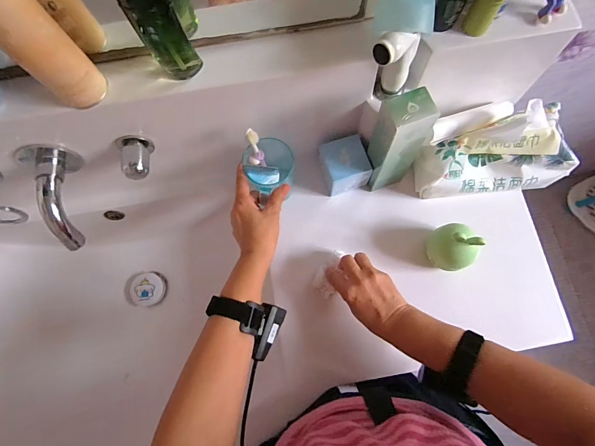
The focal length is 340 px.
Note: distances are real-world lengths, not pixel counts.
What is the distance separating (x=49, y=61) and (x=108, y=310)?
1.527 ft

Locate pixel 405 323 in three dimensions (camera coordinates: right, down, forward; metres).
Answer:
(0.134, 0.123, 0.414)

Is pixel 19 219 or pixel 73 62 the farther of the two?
pixel 19 219

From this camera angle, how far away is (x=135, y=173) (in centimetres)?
44.4

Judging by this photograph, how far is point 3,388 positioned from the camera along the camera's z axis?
54.2 centimetres

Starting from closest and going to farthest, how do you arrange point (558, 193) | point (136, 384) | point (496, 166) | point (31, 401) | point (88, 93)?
point (88, 93)
point (496, 166)
point (31, 401)
point (136, 384)
point (558, 193)

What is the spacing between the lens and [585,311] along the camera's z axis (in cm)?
122.0

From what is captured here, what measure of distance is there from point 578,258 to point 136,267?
4.977 ft

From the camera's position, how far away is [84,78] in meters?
0.350

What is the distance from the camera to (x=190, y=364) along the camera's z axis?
35.7 centimetres

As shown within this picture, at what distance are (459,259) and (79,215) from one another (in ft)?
2.053

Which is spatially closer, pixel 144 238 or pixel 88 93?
pixel 88 93

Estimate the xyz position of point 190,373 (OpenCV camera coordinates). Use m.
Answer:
(-0.107, 0.150, 0.347)

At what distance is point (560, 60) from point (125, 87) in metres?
0.686

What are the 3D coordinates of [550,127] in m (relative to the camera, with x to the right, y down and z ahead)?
(0.351, -0.133, 0.450)

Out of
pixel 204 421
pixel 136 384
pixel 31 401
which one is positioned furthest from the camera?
pixel 136 384

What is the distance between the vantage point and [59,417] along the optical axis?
57.3cm

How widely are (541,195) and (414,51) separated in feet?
4.099

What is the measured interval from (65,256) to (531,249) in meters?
0.787

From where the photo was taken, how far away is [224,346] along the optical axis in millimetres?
361

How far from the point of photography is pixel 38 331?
1.918 ft

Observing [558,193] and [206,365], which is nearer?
[206,365]

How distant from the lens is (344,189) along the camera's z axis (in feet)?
1.763
